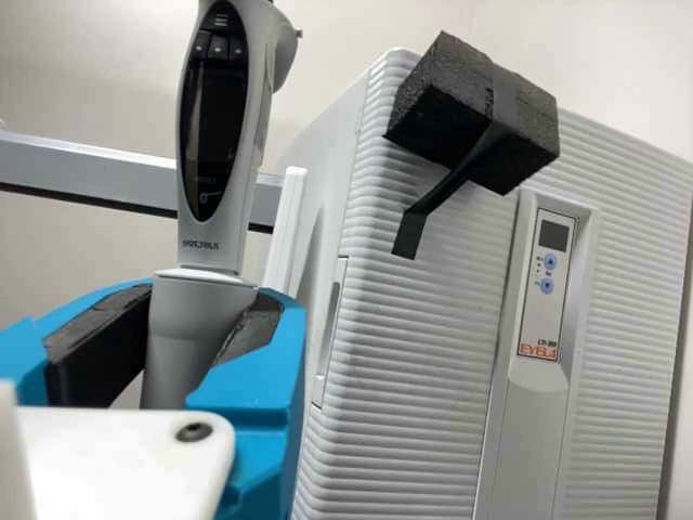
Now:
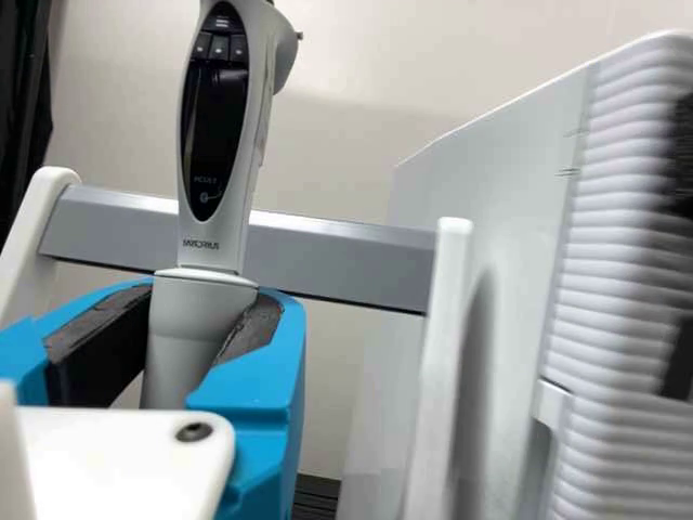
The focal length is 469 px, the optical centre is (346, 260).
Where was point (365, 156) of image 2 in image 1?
[265, 166]
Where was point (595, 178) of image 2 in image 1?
[363, 141]
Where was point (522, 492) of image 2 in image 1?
[322, 338]
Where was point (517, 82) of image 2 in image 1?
hidden
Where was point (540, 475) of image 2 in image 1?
[330, 321]
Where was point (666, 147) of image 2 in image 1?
[391, 118]
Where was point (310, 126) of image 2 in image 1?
hidden
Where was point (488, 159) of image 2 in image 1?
[325, 141]
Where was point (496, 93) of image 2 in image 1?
hidden
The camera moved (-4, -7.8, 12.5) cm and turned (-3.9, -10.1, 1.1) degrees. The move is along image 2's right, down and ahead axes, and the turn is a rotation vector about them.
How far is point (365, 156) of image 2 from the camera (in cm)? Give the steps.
Match in image 1: (265, 166)
Lens distortion: small
Without the rotation = (265, 166) rotated by (3.9, 10.1, -1.1) degrees = (346, 135)
Parallax in y = 135 - 156 = -21 px
Pixels from centre = 135 - 260 = -125 px
Depth = (focal length × move down - pixels from centre × move ahead) / parallax = (469 × (-7.8) - (-125) × 12.5) / (-21) = (-3658.2 - (-1562.5)) / (-21) = -2095.7 / (-21) = 99.8 cm
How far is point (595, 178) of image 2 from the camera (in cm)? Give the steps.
Match in image 1: (363, 141)
Lens distortion: small
Without the rotation = (363, 141) rotated by (3.9, 10.1, -1.1) degrees = (446, 102)
Parallax in x = 446 - 595 = -149 px
Pixels from centre = 446 - 346 = 100 px
Depth = (focal length × move right - pixels from centre × move ahead) / parallax = (469 × (-4) - 100 × 12.5) / (-149) = (-1876 - 1250) / (-149) = -3126 / (-149) = 21.0 cm
